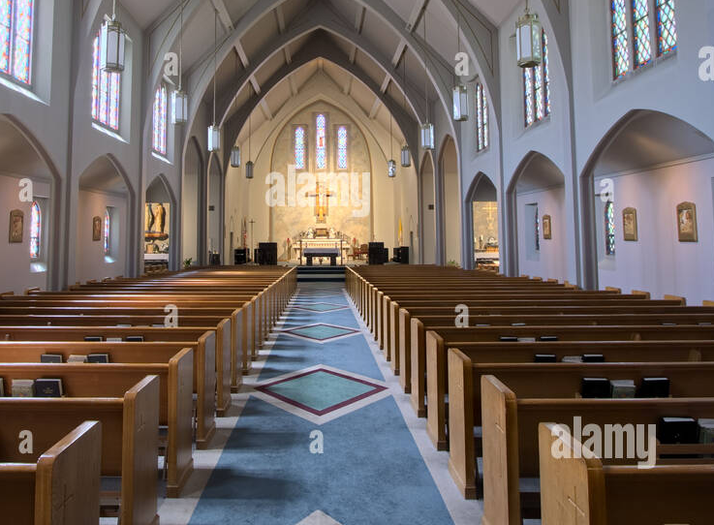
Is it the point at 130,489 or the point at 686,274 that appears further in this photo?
the point at 686,274

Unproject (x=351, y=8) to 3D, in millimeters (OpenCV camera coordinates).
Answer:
(-232, -7853, 16616)

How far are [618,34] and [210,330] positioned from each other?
25.3 feet

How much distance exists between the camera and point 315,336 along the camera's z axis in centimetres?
820

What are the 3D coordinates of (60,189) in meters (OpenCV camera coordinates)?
(-4.71, -1.16, 8.33)

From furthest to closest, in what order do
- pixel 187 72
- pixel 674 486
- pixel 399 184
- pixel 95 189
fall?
pixel 399 184
pixel 187 72
pixel 95 189
pixel 674 486

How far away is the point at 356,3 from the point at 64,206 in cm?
1127

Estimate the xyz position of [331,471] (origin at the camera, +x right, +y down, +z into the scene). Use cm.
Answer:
(-17, 124, 336)

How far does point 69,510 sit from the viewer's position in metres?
1.66

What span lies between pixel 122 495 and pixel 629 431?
2106 mm

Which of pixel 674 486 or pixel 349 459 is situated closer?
pixel 674 486

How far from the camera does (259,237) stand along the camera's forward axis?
23344mm

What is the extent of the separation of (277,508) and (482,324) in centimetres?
257

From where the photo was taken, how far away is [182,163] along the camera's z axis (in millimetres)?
14239

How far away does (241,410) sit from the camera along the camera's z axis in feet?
14.8

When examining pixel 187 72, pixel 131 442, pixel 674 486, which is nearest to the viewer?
pixel 674 486

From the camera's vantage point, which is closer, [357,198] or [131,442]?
[131,442]

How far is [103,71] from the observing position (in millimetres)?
9996

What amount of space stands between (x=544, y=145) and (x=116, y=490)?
9.58 m

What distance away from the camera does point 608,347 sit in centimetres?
350

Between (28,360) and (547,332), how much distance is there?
138 inches

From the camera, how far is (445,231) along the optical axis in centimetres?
1912

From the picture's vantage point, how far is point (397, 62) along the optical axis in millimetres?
17394
